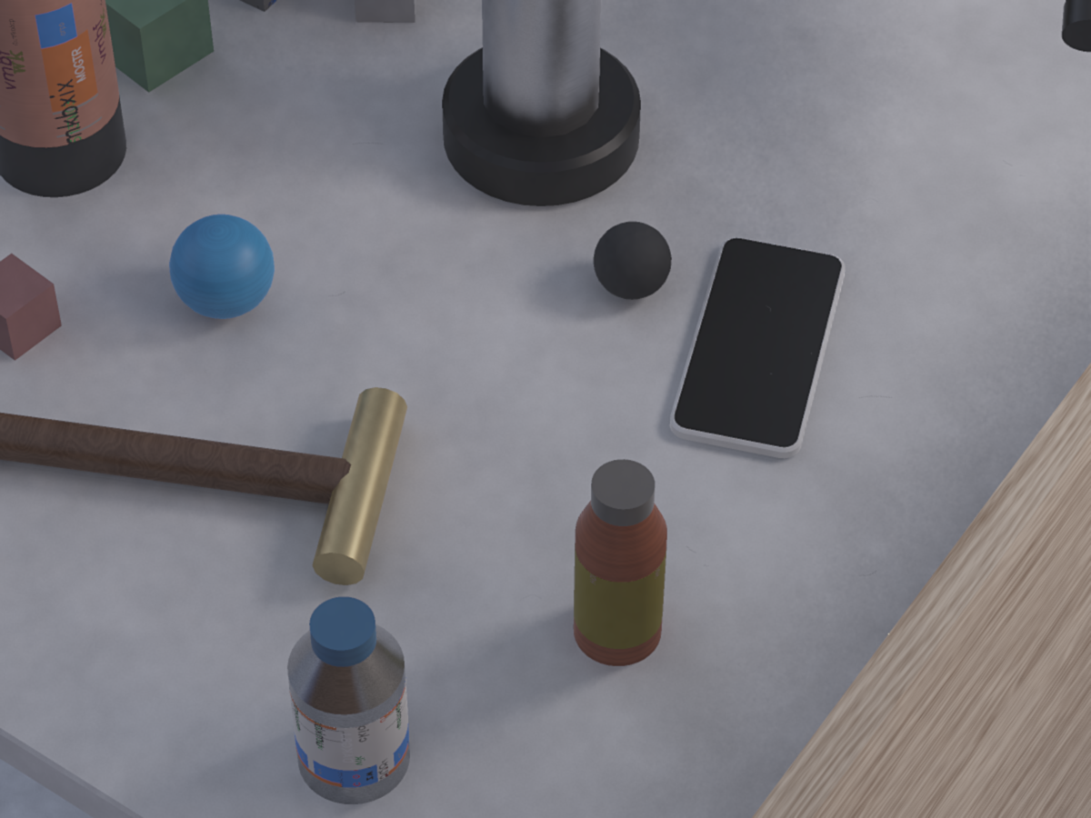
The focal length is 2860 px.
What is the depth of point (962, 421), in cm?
151.6
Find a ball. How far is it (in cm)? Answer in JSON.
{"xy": [222, 266], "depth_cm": 151.9}
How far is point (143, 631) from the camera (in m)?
1.426
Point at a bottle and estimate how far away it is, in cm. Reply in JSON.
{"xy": [619, 566], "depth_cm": 135.1}
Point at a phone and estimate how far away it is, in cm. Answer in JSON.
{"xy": [758, 348], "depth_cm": 153.7}
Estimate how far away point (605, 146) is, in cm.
159.9
